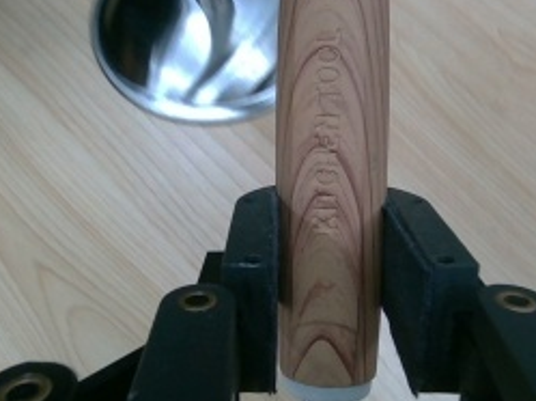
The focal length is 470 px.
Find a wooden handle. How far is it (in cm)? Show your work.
Pixel: (334, 16)
Opposite edges: (278, 162), (386, 162)
Size in the image = 386 - 278 = 108 px
True size ~ 2.2 cm
Distance from the camera = focal length * true size / size in the image = 470 * 2.2 / 108 = 9.6 cm
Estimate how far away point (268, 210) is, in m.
0.095
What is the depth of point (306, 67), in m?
0.095
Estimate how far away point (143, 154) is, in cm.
25.7
